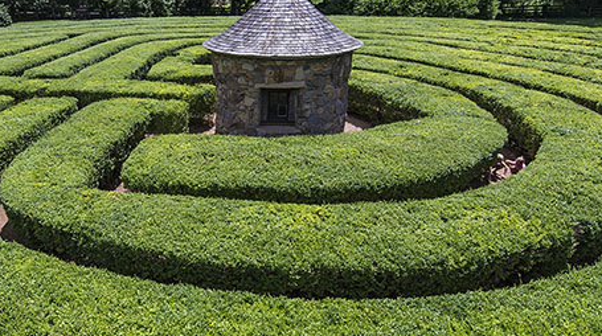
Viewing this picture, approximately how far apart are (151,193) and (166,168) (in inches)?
27.2

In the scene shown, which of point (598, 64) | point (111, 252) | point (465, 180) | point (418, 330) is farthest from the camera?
point (598, 64)

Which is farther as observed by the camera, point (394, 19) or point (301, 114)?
point (394, 19)

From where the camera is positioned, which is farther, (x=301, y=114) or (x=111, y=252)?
(x=301, y=114)

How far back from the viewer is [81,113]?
11666 mm

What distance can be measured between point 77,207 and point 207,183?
229 centimetres

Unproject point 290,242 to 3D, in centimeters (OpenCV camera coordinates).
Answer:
(-16, 108, 645)

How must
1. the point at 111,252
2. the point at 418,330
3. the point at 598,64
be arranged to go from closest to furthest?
the point at 418,330
the point at 111,252
the point at 598,64

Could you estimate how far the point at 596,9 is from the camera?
4026cm

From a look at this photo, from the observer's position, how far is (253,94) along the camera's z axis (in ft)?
40.2

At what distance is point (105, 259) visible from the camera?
6.55 meters

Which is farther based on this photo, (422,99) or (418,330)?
(422,99)

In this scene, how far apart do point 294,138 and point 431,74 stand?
7585mm

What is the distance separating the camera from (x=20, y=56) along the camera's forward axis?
17403 mm

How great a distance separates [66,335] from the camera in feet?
15.7

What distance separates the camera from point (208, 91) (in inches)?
567

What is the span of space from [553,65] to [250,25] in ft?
38.1

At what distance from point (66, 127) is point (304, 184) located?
250 inches

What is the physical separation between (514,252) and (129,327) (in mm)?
5279

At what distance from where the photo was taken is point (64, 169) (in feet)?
27.9

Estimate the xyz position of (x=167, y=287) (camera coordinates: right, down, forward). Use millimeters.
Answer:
(-1730, 1546, 5657)

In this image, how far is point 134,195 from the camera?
7644 mm

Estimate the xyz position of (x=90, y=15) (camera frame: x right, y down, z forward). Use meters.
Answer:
(-19.92, -14.43, 41.84)
